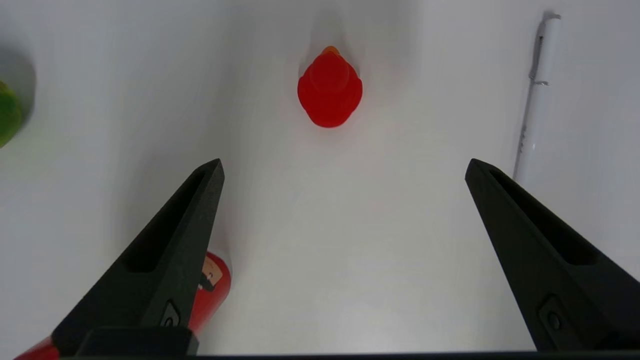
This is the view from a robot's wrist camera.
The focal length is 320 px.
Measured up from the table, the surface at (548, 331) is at 7.1 inches.
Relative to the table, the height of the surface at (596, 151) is 0.0 inches.
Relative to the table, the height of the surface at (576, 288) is 7.4 inches.
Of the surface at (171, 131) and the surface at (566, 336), the surface at (171, 131) is lower.
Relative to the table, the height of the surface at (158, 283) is 7.6 inches.
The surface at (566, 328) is 7.3 inches above the table.
